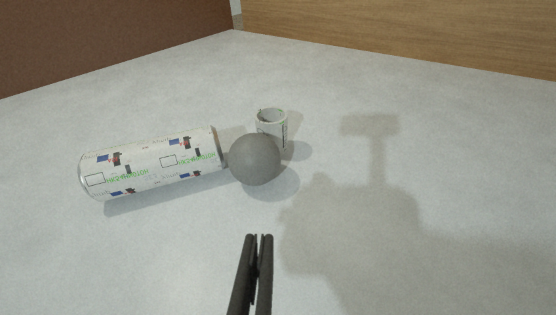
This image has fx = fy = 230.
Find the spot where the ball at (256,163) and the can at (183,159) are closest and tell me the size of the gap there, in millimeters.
7 millimeters

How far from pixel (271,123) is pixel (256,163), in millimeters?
59 millimeters

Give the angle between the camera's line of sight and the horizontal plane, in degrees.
41 deg

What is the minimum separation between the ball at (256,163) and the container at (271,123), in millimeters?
7 millimeters

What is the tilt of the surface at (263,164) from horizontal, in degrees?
63 deg

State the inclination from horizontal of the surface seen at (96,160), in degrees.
18 deg

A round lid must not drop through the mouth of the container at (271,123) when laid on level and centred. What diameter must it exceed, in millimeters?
33 millimeters

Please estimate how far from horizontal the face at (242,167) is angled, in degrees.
65 deg

